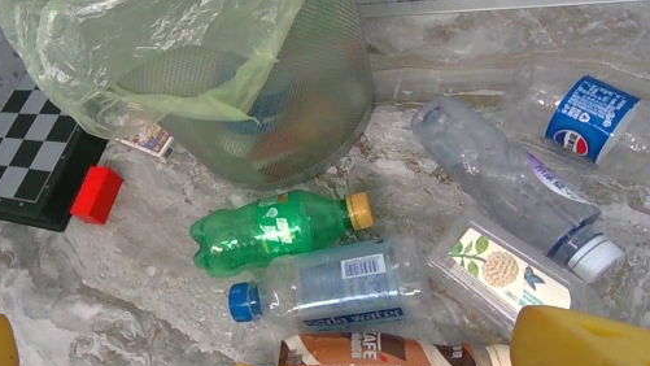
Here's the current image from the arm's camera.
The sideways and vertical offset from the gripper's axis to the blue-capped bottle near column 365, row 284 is 7.8 centimetres to the right and 18.2 centimetres down.
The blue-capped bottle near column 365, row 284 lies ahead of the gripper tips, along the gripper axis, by 22.4 centimetres.
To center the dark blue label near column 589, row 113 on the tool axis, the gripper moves 25.1 centimetres to the right and 7.0 centimetres down.
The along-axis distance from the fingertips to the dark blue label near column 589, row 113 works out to 28.3 centimetres.
